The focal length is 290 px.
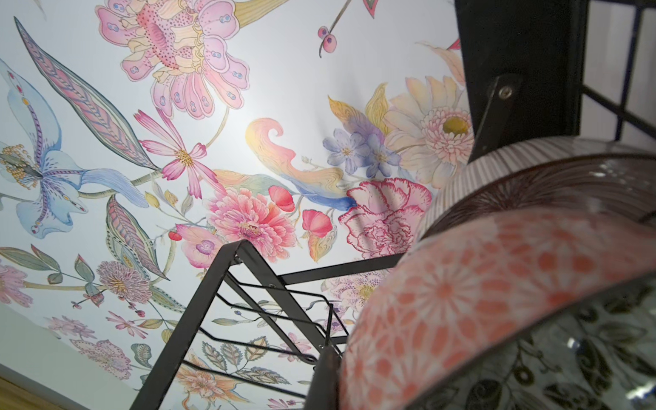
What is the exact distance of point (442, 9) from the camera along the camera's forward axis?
21.7 cm

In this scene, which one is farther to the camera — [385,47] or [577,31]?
[385,47]

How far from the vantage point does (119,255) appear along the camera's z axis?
0.46 metres

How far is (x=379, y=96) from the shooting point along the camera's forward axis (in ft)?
0.86

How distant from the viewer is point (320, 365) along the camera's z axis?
8.6cm

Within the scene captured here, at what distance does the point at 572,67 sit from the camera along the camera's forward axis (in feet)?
0.38

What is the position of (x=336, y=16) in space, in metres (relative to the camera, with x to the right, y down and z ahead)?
(0.008, -0.146, 0.235)

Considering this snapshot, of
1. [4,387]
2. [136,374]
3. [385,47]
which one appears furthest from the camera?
[4,387]

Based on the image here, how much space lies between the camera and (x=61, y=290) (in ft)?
1.78

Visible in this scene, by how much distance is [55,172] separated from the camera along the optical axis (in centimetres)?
38.0

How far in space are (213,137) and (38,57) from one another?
0.18 m

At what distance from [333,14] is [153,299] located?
20.37 inches

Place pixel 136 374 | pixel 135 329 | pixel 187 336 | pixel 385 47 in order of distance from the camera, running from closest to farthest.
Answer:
pixel 187 336
pixel 385 47
pixel 135 329
pixel 136 374

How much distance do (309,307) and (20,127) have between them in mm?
423

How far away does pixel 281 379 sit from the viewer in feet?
2.05

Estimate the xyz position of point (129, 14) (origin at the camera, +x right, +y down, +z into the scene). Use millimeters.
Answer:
(-175, -158, 260)

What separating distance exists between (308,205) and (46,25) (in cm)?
29.3

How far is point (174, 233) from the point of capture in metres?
0.42

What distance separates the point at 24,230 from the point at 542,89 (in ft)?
2.15

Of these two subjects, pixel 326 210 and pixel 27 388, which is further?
pixel 27 388

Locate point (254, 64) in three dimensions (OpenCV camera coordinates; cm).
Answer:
(-6.8, -12.2, 26.8)

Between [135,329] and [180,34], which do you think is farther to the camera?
[135,329]

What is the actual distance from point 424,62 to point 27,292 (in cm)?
76.3
